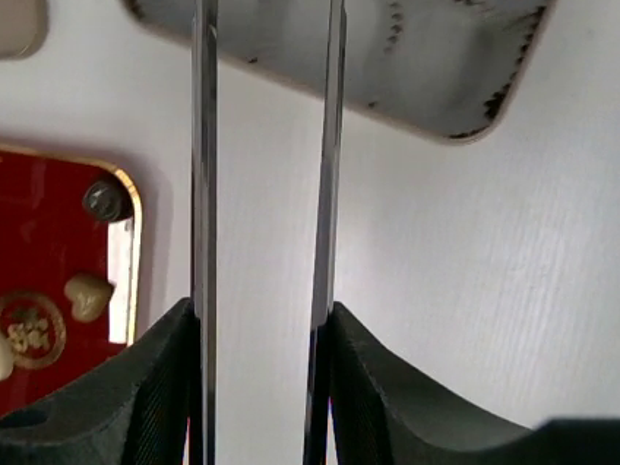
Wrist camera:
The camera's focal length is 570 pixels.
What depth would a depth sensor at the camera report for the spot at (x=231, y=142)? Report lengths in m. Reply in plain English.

That's 0.318 m.

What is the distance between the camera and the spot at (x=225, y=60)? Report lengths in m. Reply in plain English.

Maybe 0.282 m.

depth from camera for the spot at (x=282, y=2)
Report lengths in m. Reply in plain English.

The spot at (x=282, y=2) sits about 0.280 m away.

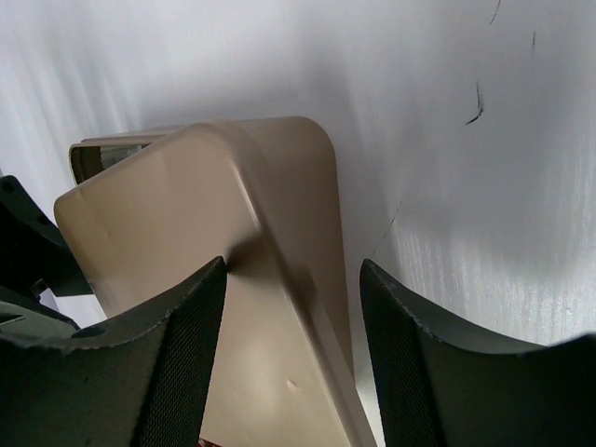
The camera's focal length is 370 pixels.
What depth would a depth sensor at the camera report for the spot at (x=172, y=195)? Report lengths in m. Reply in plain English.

That's 0.148 m.

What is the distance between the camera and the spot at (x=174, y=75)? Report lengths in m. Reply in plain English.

Maybe 0.235 m.

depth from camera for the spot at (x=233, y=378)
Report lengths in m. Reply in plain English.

The spot at (x=233, y=378) sits about 0.176 m away.

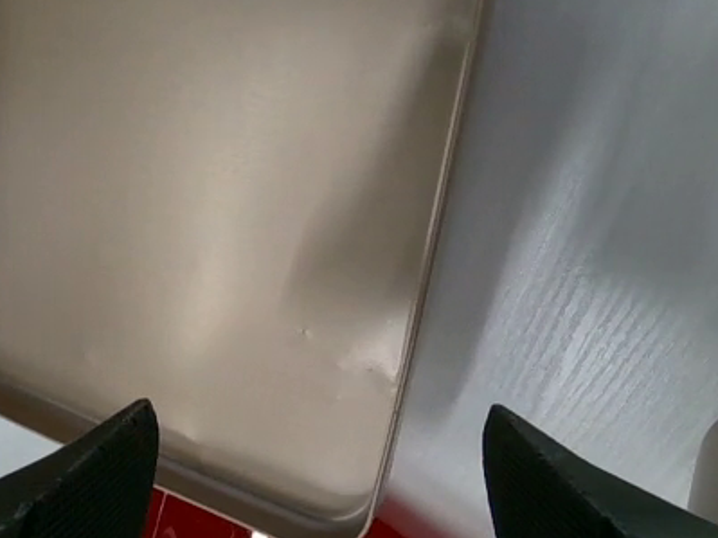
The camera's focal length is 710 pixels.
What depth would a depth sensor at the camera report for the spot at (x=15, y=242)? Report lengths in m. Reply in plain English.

That's 0.230 m.

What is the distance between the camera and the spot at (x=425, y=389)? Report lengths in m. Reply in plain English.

Maybe 0.216 m.

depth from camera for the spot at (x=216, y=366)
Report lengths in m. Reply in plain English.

The spot at (x=216, y=366) sits about 0.224 m away.

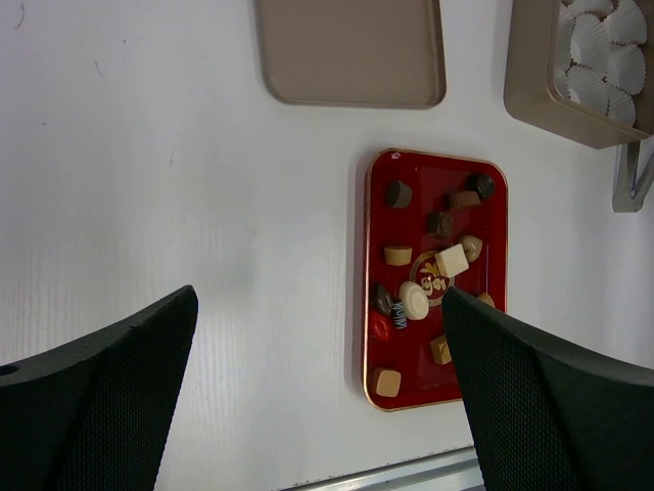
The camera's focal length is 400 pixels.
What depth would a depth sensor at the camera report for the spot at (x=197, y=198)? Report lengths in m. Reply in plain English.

That's 0.314 m.

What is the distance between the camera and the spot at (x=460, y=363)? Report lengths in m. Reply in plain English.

Maybe 0.131 m.

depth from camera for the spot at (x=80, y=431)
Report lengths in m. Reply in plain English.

The spot at (x=80, y=431) sits about 0.078 m away.

